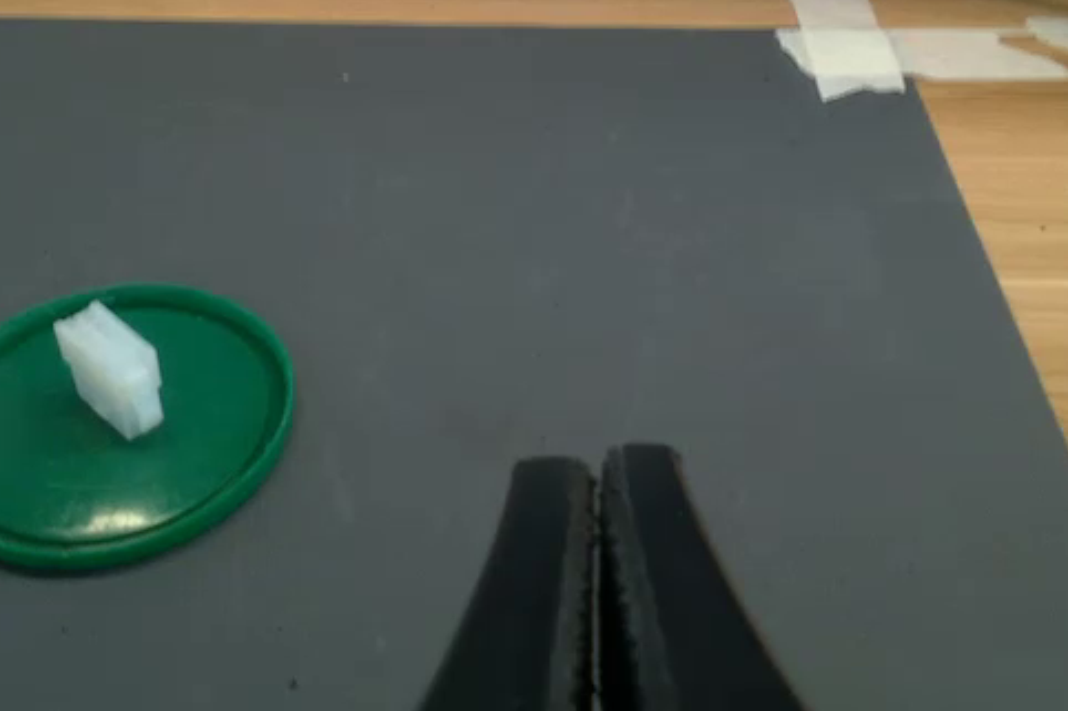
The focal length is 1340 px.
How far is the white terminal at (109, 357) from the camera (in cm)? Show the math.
Actual size ≈ 3.3 cm
Endpoints: (85, 309), (145, 430)
Size in the image = √((145 - 85)² + (430 - 309)²) = 135 px
Distance = focal length × actual size / size in the image = 1340 × 3.3 / 135 = 32.8 cm
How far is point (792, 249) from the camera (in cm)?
39.3
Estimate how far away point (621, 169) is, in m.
0.421
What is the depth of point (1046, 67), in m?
0.471
